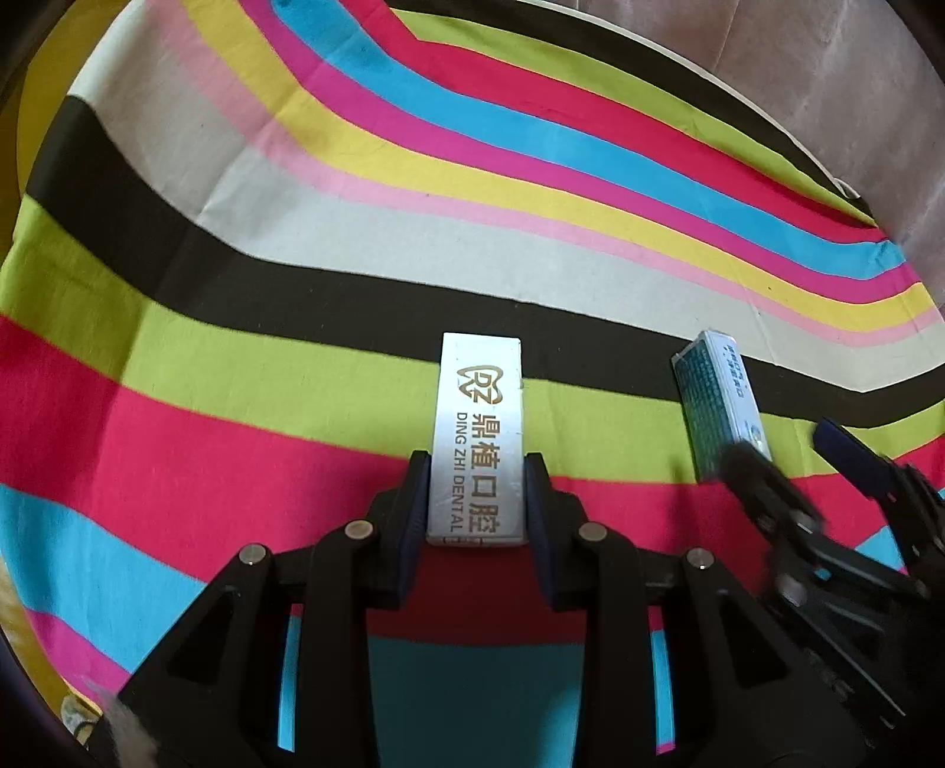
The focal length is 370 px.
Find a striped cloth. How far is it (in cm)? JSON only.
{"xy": [267, 201], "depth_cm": 16.2}
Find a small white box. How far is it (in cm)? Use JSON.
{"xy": [477, 507], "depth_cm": 10.4}
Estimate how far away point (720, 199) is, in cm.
30.9
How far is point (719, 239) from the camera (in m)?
0.276
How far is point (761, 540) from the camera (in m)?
0.132
